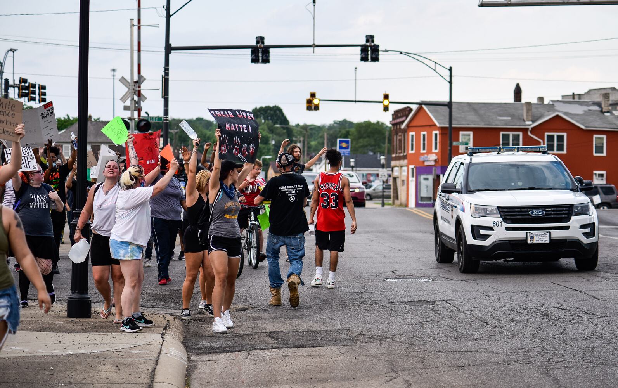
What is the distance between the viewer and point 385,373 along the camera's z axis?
6.30 metres

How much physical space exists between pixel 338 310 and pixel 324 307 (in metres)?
0.27

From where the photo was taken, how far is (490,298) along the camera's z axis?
10.1 meters

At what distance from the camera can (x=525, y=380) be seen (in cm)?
593

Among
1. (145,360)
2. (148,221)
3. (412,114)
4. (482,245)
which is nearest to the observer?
(145,360)

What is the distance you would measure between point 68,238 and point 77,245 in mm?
13588

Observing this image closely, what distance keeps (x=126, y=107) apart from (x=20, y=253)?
22.3 metres

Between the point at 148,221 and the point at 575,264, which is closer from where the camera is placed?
the point at 148,221

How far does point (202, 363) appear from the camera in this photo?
6.84m

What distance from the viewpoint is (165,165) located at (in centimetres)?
1205

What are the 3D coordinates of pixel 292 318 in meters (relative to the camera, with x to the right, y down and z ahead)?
(-0.19, 1.43, 8.99)

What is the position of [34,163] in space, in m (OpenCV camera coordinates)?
(-3.32, -0.37, 9.47)

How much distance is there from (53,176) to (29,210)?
289 centimetres

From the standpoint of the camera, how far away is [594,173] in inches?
2493

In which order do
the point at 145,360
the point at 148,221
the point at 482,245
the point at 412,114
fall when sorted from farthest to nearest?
the point at 412,114, the point at 482,245, the point at 148,221, the point at 145,360

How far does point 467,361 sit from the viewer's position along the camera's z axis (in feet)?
21.6

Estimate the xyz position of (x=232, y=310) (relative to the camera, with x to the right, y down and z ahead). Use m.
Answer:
(-0.94, 1.44, 9.61)

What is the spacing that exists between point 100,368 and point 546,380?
338cm

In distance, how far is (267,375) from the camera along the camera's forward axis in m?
6.31

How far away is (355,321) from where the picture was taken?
871cm

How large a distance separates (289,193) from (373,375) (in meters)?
4.01

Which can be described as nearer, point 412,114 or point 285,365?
point 285,365

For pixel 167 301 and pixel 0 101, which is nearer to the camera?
pixel 0 101
